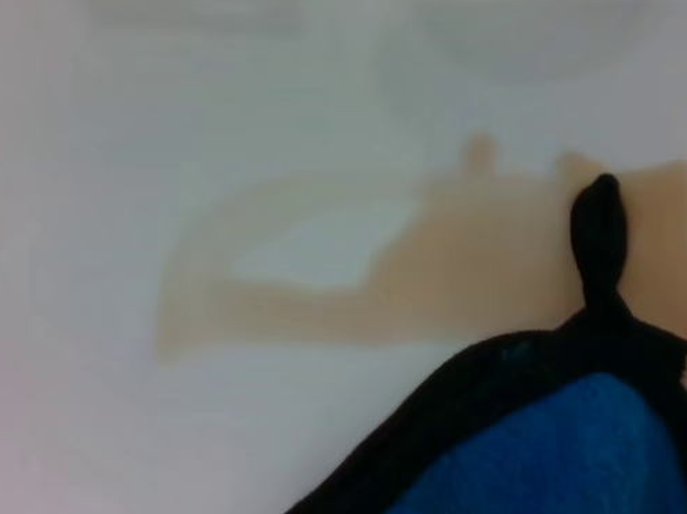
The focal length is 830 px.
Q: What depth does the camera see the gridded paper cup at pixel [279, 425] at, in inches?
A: No gridded paper cup in this image.
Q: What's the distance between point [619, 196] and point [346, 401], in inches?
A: Approximately 3.3 inches.
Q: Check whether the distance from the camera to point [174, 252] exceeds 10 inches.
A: No.
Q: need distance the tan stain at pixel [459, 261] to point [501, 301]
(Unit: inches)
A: Approximately 0.5 inches.
